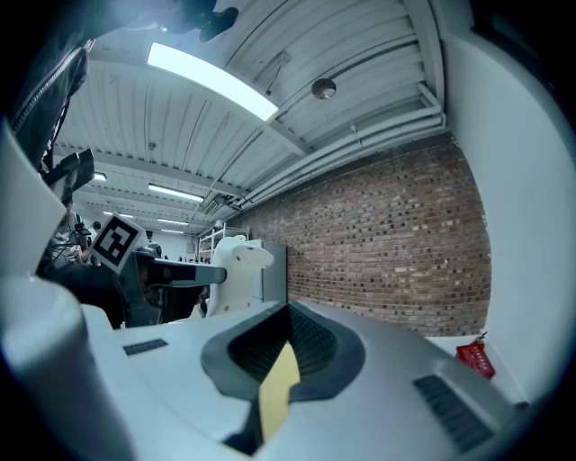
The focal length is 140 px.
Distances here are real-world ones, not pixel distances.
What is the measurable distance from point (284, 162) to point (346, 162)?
1.03 metres

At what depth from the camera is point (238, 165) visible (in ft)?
7.13

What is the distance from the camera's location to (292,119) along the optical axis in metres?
1.36

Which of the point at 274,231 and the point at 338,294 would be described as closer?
the point at 338,294

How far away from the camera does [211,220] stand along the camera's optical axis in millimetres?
4439

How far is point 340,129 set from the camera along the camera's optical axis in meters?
1.47

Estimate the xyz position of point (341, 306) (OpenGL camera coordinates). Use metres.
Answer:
(0.636, -0.925, -1.510)

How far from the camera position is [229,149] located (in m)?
1.77

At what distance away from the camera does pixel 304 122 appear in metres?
1.41

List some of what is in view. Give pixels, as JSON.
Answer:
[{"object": "table", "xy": [280, 384]}]

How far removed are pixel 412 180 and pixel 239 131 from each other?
213.2 cm

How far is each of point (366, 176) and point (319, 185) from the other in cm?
68.4

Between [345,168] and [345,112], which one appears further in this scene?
[345,168]

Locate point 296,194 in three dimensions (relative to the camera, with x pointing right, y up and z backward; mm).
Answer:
(107, 644, -2253)

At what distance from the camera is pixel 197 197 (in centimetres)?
245.2

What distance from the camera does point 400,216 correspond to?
3.919 ft

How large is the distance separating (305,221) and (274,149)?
3.952ft
